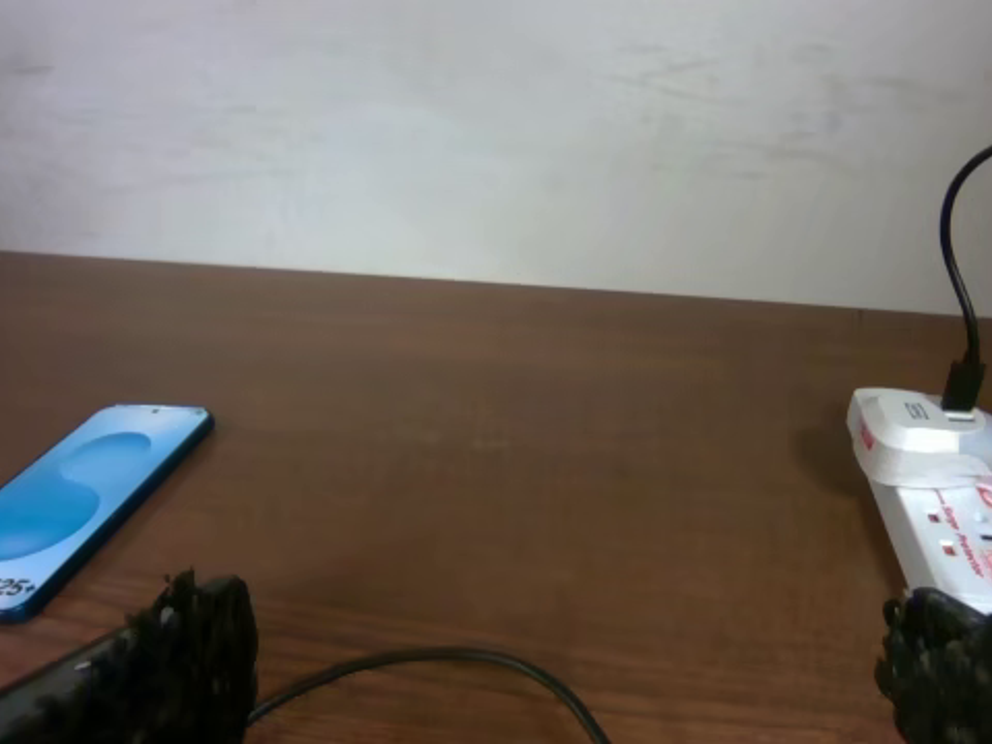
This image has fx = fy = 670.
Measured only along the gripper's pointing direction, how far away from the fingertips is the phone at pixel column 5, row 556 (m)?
It's 0.171 metres.
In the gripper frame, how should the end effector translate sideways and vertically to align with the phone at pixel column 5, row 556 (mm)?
Move 269 millimetres to the left and 136 millimetres down.
